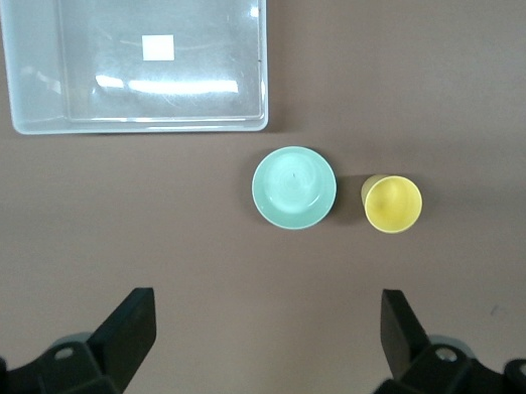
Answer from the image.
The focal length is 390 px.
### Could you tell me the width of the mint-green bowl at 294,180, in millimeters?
About 125 millimeters, judging by the image.

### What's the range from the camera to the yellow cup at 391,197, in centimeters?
I'd say 56.1 centimeters.

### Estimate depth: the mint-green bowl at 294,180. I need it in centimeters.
59.9 centimeters from the camera.

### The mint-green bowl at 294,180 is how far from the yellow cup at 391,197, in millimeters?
Around 145 millimeters.

